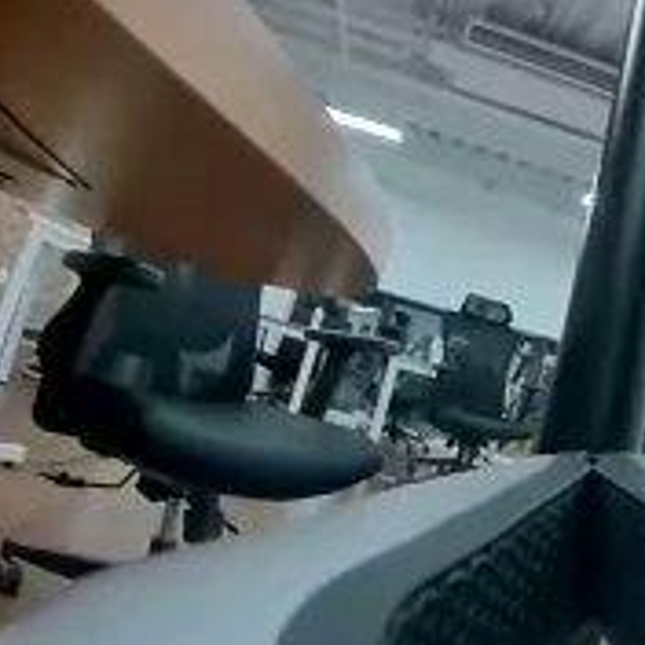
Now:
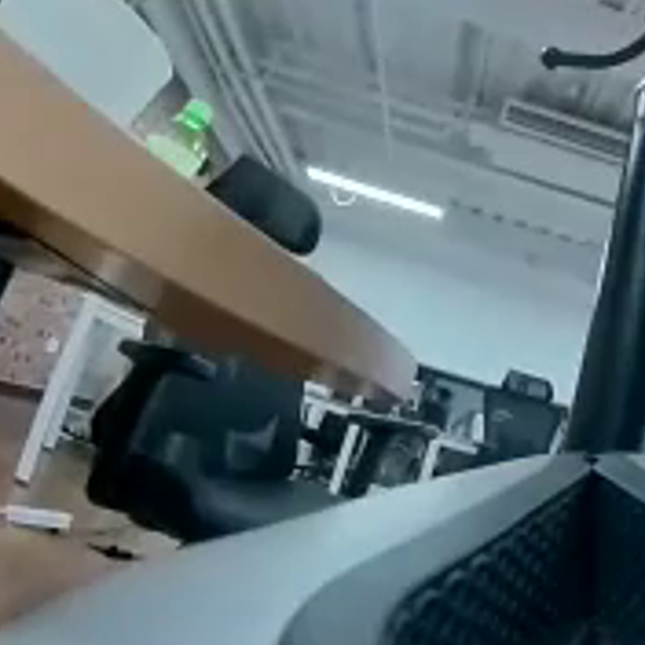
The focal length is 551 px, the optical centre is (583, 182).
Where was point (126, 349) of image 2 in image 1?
[72, 262]
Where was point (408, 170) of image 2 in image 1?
[365, 90]
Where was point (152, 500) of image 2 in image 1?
[102, 421]
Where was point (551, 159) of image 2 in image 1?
[515, 82]
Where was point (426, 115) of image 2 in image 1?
[385, 33]
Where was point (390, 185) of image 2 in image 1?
[345, 105]
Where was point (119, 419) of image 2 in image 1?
[65, 336]
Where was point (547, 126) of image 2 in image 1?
[512, 47]
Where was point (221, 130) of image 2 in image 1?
hidden
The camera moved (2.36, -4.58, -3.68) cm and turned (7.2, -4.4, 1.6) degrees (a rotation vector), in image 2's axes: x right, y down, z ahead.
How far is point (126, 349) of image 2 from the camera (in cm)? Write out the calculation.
In image 1: (72, 262)
Lens distortion: too large to triangulate
Depth: about 73.4 cm
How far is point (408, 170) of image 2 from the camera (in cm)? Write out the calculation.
In image 1: (365, 90)
Lens distortion: too large to triangulate
Depth: about 475.8 cm
